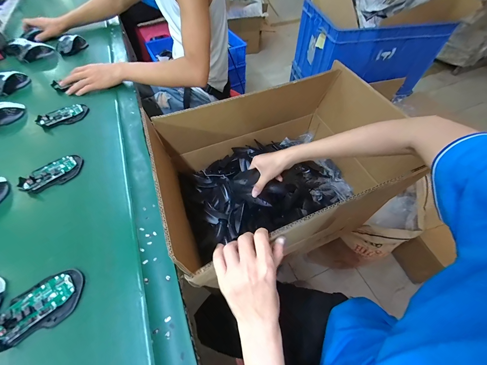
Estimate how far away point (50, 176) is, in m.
0.440
